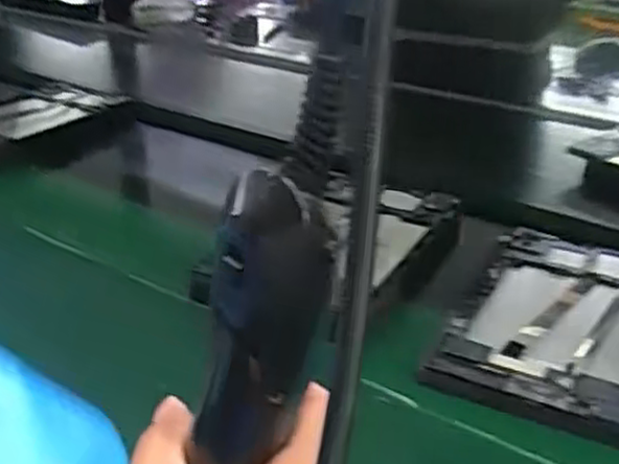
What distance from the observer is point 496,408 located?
49.5 cm

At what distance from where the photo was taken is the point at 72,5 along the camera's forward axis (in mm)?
1664

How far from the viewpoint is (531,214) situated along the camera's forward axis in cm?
77.4

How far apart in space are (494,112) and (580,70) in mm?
193

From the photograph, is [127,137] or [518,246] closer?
[518,246]

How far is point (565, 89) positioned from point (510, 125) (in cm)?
12.5

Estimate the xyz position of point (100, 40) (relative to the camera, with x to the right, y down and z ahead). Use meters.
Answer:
(-0.428, -0.394, 1.582)

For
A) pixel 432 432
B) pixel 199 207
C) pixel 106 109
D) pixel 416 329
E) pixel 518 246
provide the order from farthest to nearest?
pixel 106 109 → pixel 199 207 → pixel 518 246 → pixel 416 329 → pixel 432 432

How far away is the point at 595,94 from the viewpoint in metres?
1.134

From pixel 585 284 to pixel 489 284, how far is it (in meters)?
0.075

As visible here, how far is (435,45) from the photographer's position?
3.847 feet

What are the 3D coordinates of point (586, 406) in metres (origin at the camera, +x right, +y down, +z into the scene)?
(0.171, 0.108, 0.477)

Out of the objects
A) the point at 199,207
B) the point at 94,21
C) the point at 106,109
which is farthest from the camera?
the point at 94,21

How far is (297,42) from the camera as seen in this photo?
1423 mm

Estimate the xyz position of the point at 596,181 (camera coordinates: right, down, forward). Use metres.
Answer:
(0.308, -0.054, 0.834)

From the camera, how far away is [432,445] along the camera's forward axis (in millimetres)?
470

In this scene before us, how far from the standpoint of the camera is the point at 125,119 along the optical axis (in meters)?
1.041

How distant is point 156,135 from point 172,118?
0.101 ft

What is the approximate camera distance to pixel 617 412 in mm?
478

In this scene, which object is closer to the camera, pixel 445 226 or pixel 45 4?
pixel 445 226

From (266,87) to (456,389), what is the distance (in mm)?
904

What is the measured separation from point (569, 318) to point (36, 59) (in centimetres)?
147.2
